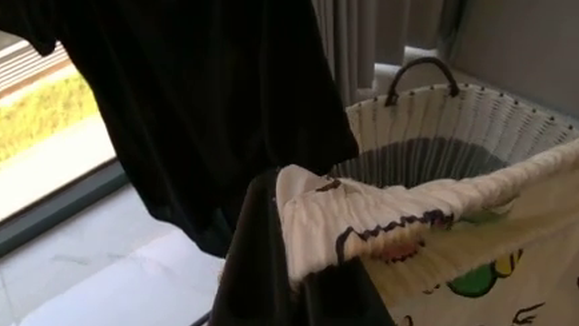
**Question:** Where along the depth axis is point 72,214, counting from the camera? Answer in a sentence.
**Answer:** In camera coordinates, point 72,214 has a depth of 109.0 cm.

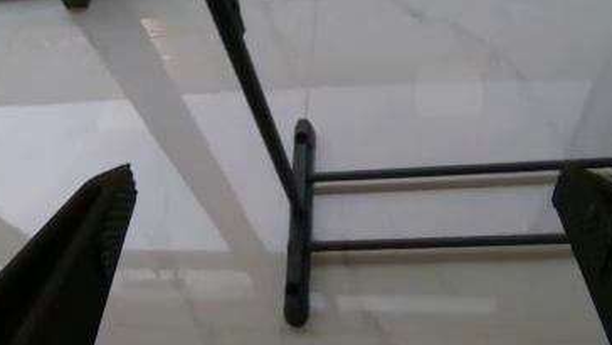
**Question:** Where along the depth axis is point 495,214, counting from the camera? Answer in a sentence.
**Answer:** In camera coordinates, point 495,214 has a depth of 78.5 cm.

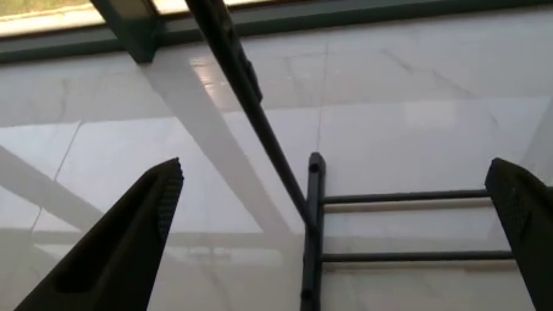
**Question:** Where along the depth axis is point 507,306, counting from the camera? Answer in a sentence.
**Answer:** In camera coordinates, point 507,306 has a depth of 56.5 cm.

